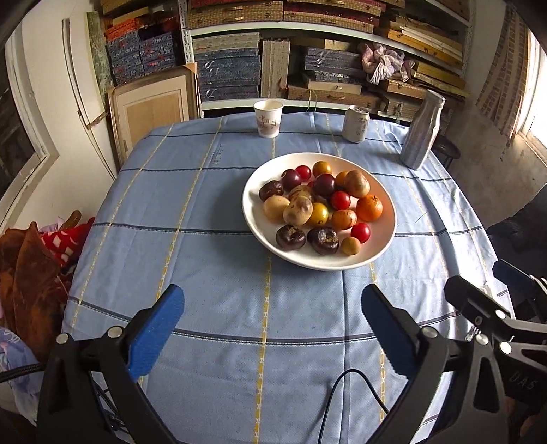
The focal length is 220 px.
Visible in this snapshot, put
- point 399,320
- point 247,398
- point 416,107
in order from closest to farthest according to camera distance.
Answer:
point 399,320 < point 247,398 < point 416,107

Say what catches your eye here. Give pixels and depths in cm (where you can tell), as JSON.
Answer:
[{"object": "pale blue checked cloth", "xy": [205, 241], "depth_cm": 32.9}, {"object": "thin black cable", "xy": [350, 370]}]

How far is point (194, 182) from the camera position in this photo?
0.415 metres

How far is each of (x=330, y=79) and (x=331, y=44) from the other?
0.243 m

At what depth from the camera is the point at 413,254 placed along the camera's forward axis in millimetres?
314

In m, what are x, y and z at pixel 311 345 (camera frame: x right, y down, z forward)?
(0.047, 0.152, 0.235)

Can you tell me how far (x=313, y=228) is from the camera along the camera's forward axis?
0.308 meters

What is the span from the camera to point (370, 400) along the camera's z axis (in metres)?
0.181

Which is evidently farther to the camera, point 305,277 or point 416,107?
point 416,107

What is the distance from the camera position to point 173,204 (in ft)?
1.232

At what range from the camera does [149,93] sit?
0.999 m

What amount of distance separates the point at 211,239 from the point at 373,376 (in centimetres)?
30.9

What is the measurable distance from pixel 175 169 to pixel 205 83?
102.1 cm

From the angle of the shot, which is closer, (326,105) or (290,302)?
(290,302)

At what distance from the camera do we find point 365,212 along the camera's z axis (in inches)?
12.91

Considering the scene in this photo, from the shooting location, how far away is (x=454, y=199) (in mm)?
393

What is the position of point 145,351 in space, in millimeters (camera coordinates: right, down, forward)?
(-51, 51, 64)

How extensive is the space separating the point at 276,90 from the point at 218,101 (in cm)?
37.5
